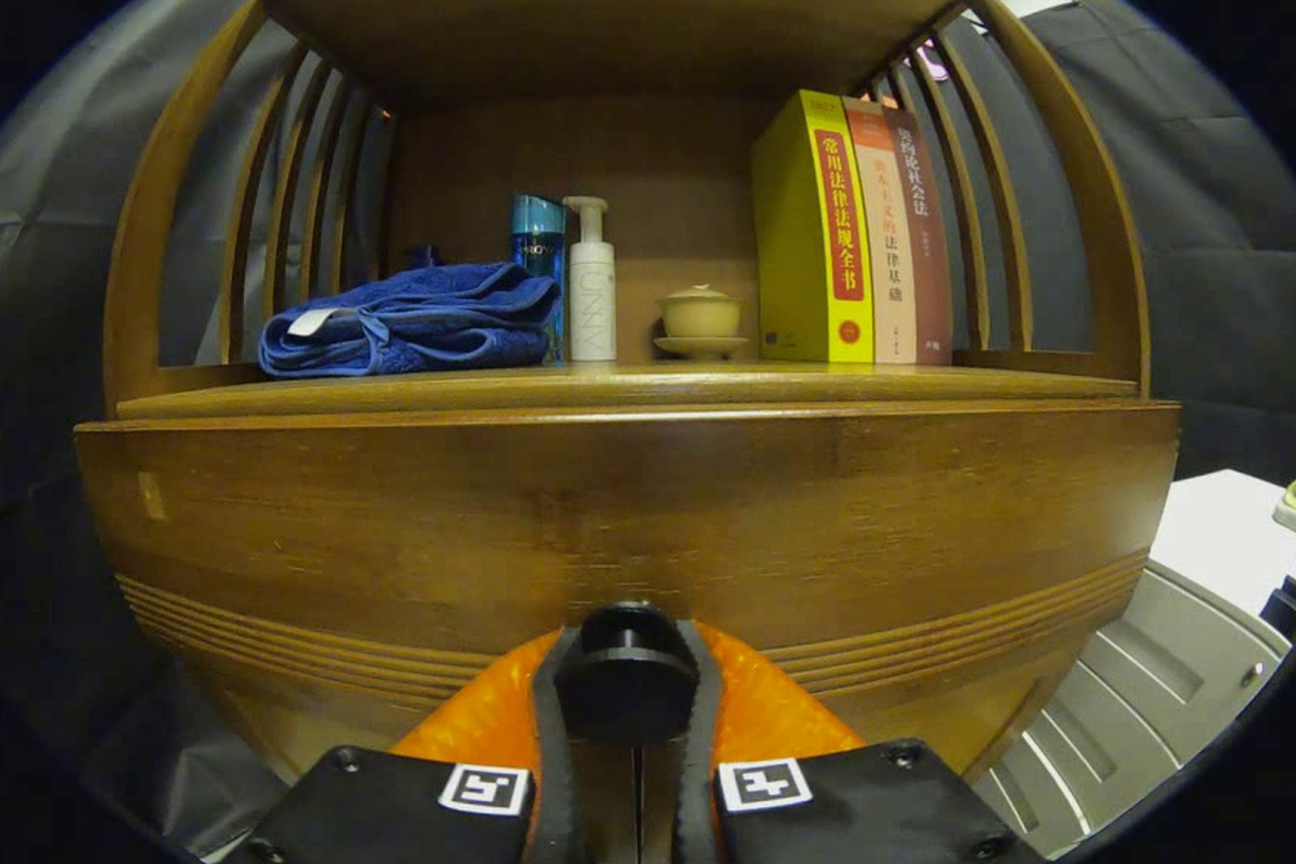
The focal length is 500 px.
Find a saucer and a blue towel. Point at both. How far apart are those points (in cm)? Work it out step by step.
Saucer: at (688, 344), depth ≈ 44.9 cm
Blue towel: at (450, 318), depth ≈ 26.2 cm
Difference in the image plane ≈ 15.6 cm
Depth difference = 44.9 - 26.2 = 18.7 cm
Straight-line distance = √(difference in the image plane² + depth difference²) = √(15.6² + 18.7²) = 24.4 cm
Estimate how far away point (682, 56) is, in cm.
39.2
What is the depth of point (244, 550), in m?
0.161
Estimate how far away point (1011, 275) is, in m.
0.271
